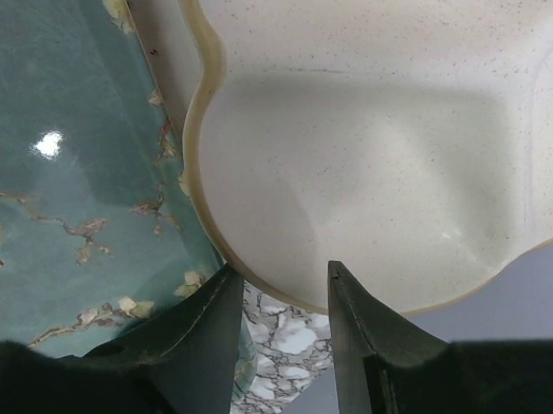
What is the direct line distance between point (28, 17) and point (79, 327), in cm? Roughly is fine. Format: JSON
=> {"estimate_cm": 12}
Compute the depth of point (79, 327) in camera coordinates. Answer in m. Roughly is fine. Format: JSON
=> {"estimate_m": 0.17}
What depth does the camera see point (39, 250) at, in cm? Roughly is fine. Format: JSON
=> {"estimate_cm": 14}
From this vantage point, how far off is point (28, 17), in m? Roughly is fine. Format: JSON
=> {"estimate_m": 0.11}
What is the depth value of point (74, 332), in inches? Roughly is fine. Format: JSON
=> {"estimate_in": 7}
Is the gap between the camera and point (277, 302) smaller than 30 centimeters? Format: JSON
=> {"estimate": true}
